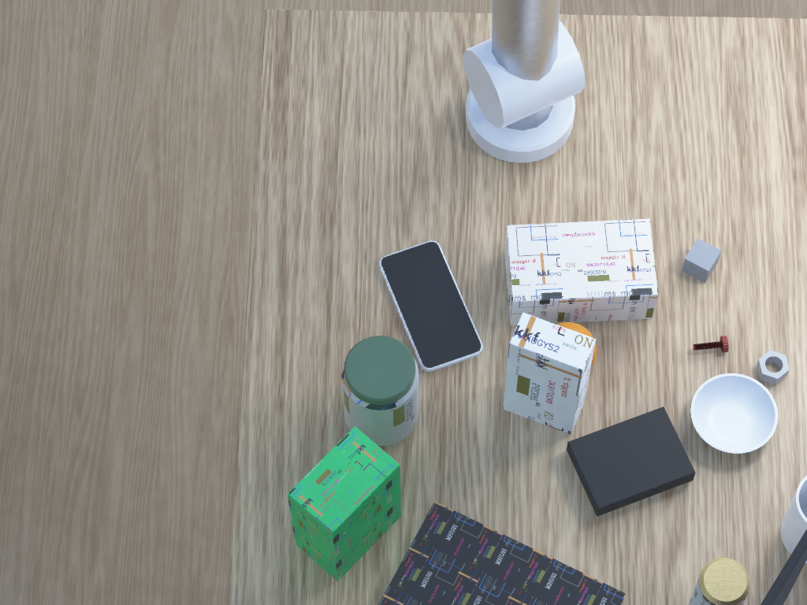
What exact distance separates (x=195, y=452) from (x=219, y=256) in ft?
1.093

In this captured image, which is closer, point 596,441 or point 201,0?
point 596,441

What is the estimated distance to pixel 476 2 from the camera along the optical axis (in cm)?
347.3

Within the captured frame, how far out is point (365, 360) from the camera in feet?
7.461

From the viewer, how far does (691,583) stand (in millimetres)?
2296

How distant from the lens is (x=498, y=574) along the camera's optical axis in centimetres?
228.1

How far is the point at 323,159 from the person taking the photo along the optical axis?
253.6 cm

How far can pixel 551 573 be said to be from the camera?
2.281m

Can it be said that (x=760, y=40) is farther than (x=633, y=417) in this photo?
Yes

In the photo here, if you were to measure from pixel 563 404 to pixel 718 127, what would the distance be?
0.461 metres

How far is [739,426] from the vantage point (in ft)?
7.788

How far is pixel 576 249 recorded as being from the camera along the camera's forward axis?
94.74 inches

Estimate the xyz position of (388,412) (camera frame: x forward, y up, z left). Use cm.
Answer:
(227.7, -12.1, 1.7)

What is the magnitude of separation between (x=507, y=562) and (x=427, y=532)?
9.4 centimetres

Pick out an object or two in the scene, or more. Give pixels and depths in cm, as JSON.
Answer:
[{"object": "box", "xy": [581, 271], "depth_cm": 239.4}, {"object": "bowl", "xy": [734, 413], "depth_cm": 238.1}]

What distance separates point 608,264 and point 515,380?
7.72 inches

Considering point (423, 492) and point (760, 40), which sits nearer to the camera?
point (423, 492)

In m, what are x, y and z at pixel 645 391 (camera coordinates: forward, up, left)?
(2.398, -0.104, -0.280)
